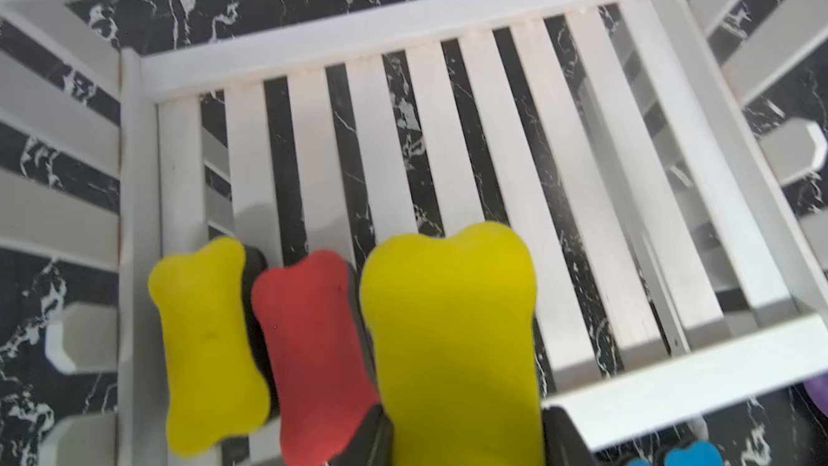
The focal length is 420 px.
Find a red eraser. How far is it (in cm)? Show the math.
Pixel: (311, 363)
Edges: (272, 371), (363, 352)
Apparent size = sqrt((363 - 272)^2 + (371 - 352)^2) = 93 px
Real size ≈ 3.3 cm
Distance from the camera = focal length * real size / apparent size = 420 * 3.3 / 93 = 14.9 cm
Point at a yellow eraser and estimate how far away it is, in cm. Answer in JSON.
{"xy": [463, 344], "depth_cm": 8.5}
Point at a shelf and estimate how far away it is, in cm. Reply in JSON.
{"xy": [497, 116], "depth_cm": 21.1}
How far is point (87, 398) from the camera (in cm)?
28.5
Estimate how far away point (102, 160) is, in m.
0.17
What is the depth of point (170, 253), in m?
0.19
